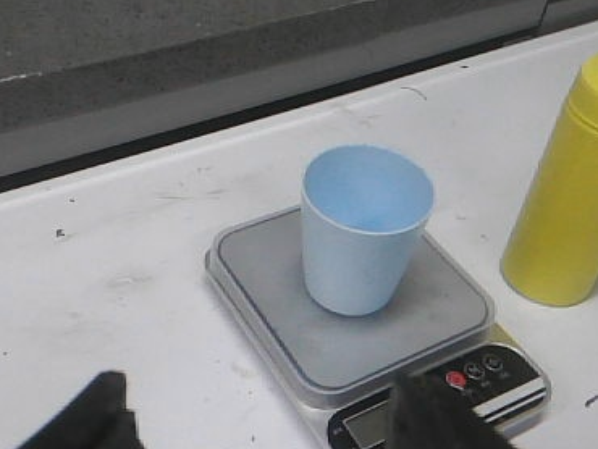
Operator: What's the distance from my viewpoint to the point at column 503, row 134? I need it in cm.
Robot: 68.3 cm.
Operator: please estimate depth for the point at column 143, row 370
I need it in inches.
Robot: 18.9 in.
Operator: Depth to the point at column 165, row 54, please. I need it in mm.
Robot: 580 mm.
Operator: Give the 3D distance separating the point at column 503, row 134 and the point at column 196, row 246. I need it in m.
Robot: 0.289 m.
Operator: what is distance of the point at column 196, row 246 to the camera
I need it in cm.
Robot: 56.3 cm.
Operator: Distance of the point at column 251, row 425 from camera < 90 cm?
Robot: Yep.
